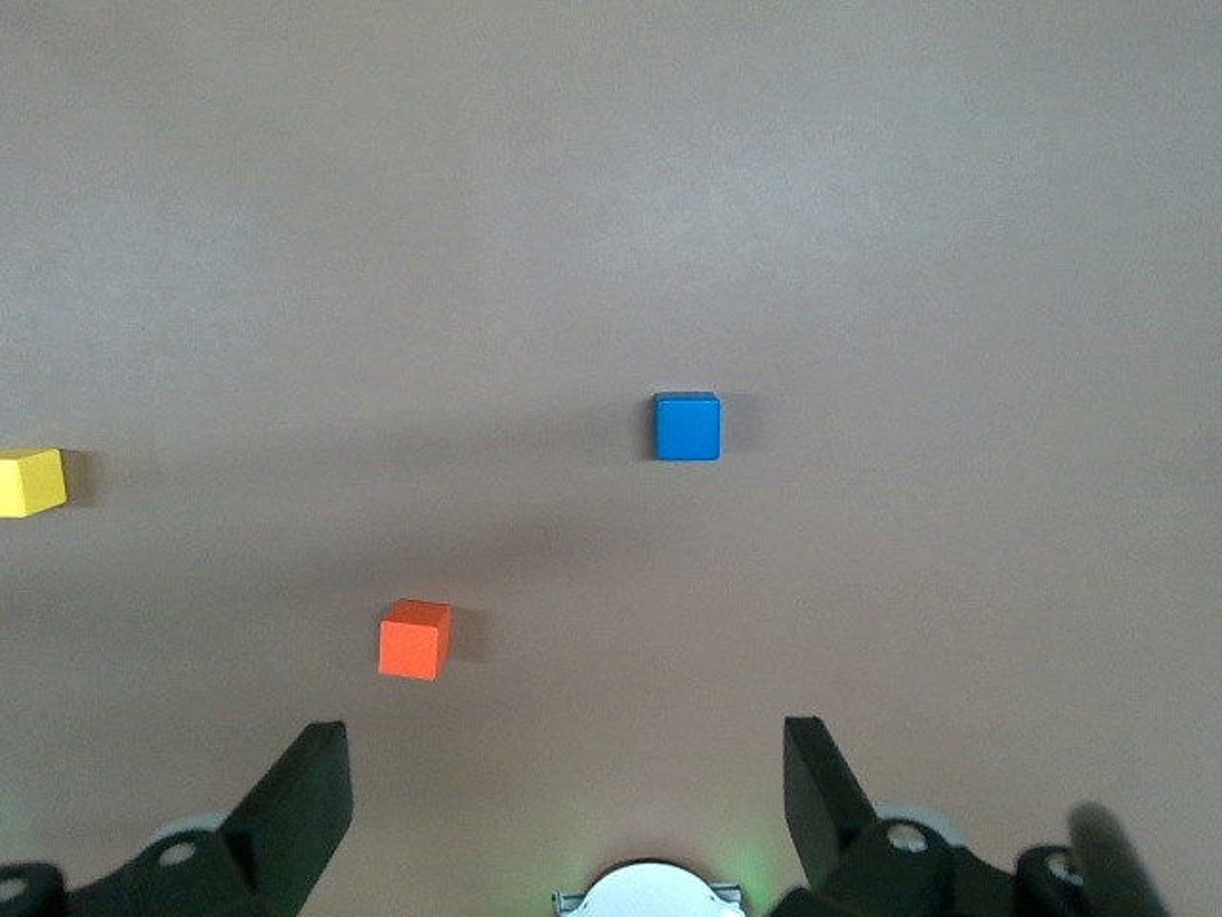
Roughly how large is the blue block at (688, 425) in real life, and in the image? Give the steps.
Real size: about 5.3 cm
Edge pixels: (688, 392), (688, 459)
Size in the image = 459 - 392 = 67 px
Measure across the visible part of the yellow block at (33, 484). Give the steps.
Real size: about 5.3 cm
Edge pixels: (33, 449), (33, 512)
Size in the image = 512 - 449 = 63 px
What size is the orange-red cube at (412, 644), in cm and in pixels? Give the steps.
Real size: about 6.6 cm
Edge pixels: (409, 677), (418, 601)
Size in the image = sqrt((418 - 409)^2 + (677 - 601)^2) = 77 px
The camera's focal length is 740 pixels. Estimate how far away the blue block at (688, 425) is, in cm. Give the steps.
Distance = focal length * real size / size in the image = 740 * 5.3 / 67 = 58.5 cm
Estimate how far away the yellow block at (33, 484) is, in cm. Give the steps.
Distance = focal length * real size / size in the image = 740 * 5.3 / 63 = 62.3 cm
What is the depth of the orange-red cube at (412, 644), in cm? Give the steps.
Distance = focal length * real size / size in the image = 740 * 6.6 / 77 = 63.4 cm
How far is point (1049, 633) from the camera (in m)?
0.664
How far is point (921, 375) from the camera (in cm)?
61.8
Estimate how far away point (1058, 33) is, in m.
0.561
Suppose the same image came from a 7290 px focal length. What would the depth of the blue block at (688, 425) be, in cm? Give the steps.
Distance = focal length * real size / size in the image = 7290 * 5.3 / 67 = 576.7 cm
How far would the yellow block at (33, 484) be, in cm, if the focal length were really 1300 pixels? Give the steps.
Distance = focal length * real size / size in the image = 1300 * 5.3 / 63 = 109.4 cm
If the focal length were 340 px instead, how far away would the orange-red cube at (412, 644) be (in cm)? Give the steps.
Distance = focal length * real size / size in the image = 340 * 6.6 / 77 = 29.1 cm
